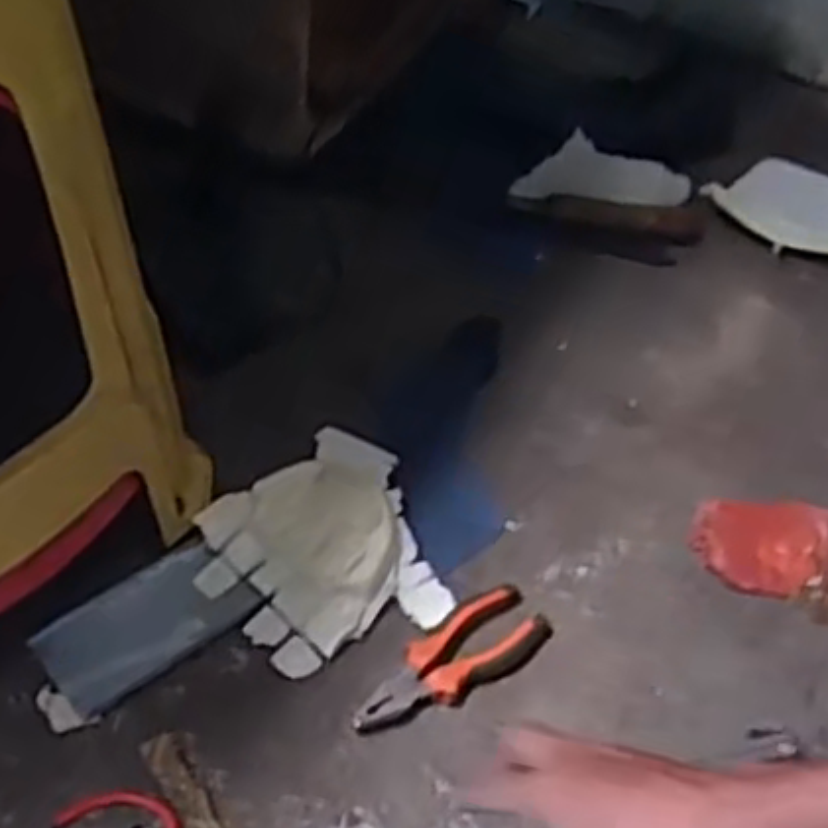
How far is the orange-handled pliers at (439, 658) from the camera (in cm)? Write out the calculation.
Edges: (351, 722), (523, 599)
True size across the line of sight ~ 14.7 cm
Apparent size = sqrt((523 - 351)**2 + (722 - 599)**2) = 211 px
Focal length ~ 1190 px
Depth = focal length * true size / apparent size = 1190 * 14.7 / 211 = 82.9 cm
